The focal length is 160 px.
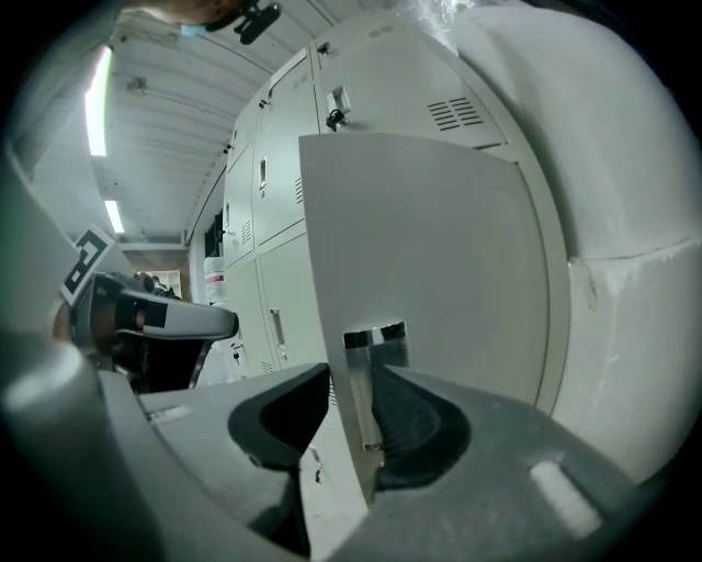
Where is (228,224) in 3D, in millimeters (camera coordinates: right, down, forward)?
(-489, -231, 554)

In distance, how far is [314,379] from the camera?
0.087 meters

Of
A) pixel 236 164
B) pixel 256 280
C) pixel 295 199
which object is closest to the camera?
pixel 295 199

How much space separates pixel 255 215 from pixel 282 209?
144mm

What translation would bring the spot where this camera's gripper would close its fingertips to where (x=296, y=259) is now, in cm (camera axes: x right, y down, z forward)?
(-10.9, -10.1, 23.3)

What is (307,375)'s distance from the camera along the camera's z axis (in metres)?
0.086

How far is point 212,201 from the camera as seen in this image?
2.273 meters

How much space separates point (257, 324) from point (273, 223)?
1.004 ft

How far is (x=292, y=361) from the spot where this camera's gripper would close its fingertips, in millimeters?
343

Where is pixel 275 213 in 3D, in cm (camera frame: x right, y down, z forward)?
(-18.7, -17.0, 37.2)

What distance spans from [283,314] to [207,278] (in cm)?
163.8

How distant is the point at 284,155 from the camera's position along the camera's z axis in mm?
349

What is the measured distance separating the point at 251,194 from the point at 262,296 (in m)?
0.325

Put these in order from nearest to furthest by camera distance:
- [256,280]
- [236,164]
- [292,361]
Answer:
[292,361] < [256,280] < [236,164]

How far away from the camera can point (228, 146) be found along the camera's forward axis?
0.551 metres

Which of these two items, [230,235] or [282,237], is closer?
[282,237]

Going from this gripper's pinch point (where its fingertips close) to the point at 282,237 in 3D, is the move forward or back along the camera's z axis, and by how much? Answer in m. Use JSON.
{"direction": "forward", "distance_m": 0.256}

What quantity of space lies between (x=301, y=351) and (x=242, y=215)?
474 mm

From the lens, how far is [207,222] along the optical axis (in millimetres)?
2789

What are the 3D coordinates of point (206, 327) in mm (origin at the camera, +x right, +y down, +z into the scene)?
(-116, 36, 106)

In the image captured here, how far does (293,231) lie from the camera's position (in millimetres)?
339

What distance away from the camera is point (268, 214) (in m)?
0.392

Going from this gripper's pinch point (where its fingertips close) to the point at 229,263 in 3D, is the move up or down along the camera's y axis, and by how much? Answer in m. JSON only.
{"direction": "up", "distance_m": 0.124}

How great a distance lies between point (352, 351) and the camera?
4.19 inches

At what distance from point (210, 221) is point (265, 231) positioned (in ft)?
12.538

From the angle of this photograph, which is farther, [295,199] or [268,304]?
[268,304]

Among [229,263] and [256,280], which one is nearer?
[256,280]
